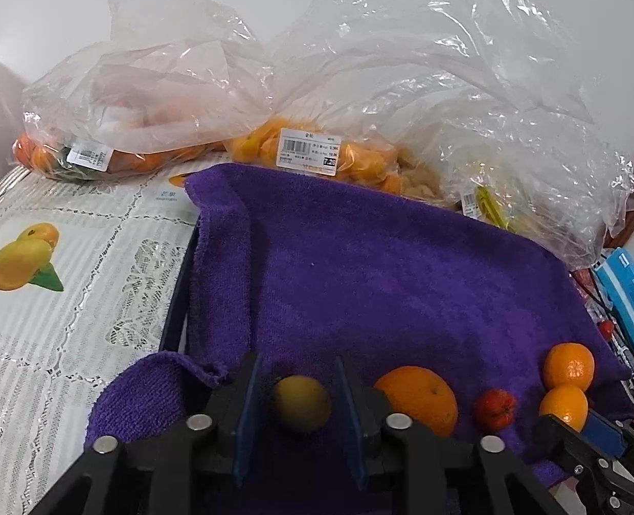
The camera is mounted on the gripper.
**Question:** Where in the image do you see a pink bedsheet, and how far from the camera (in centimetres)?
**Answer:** pink bedsheet not found

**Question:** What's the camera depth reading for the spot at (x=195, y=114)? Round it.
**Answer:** 18 cm

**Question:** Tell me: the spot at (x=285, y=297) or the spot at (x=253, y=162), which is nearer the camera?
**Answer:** the spot at (x=285, y=297)

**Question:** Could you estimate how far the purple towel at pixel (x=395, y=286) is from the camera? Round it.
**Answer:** 21 cm

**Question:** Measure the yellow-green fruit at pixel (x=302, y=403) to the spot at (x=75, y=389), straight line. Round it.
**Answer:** 11 cm

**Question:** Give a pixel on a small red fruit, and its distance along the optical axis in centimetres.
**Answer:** (x=495, y=408), 13 cm

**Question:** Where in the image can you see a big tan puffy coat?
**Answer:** no big tan puffy coat visible

